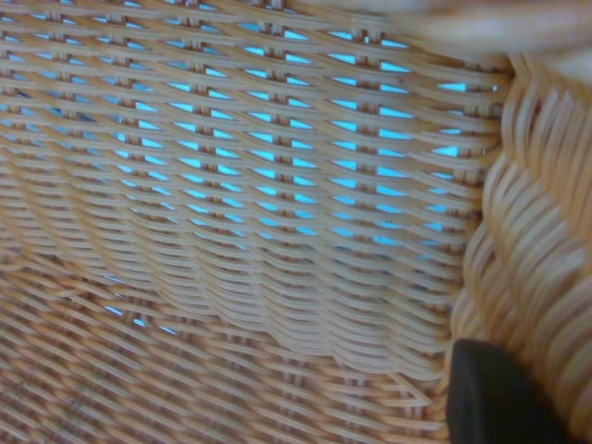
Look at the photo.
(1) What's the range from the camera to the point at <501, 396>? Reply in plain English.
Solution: About 9.7 cm.
